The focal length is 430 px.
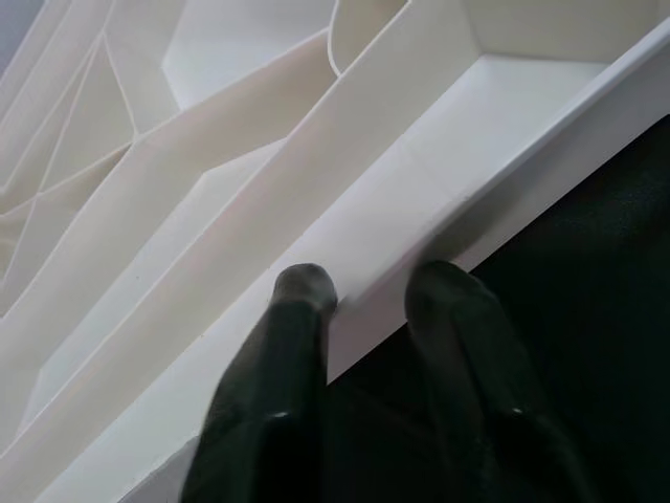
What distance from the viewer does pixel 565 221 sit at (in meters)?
0.100

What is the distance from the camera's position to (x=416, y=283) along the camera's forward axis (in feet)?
0.278

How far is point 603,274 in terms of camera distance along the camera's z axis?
9.4 centimetres

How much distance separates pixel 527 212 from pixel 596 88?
32 mm

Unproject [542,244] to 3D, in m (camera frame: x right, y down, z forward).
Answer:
(0.049, -0.001, 0.102)

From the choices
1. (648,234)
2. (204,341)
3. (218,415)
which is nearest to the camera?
(218,415)

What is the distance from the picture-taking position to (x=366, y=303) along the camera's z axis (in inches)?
3.76

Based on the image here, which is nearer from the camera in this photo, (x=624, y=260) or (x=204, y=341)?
(x=624, y=260)

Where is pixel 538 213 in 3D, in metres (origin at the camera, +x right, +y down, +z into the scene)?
(0.047, -0.009, 0.101)

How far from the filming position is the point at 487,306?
0.238ft

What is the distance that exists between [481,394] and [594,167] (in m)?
0.065

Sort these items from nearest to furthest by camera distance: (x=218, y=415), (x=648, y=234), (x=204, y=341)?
(x=218, y=415) < (x=648, y=234) < (x=204, y=341)

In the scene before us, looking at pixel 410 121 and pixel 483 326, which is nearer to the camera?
pixel 483 326

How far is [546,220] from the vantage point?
0.103 m

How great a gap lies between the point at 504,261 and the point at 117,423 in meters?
0.143

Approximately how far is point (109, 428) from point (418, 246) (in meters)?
0.135

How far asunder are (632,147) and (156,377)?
158 mm

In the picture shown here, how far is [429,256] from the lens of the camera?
9.1 centimetres

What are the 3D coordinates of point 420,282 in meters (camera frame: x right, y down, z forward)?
(0.016, 0.006, 0.084)

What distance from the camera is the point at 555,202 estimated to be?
10.2 cm

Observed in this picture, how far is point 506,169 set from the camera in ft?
0.272

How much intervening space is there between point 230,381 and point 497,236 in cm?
6.9

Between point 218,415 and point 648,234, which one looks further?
point 648,234
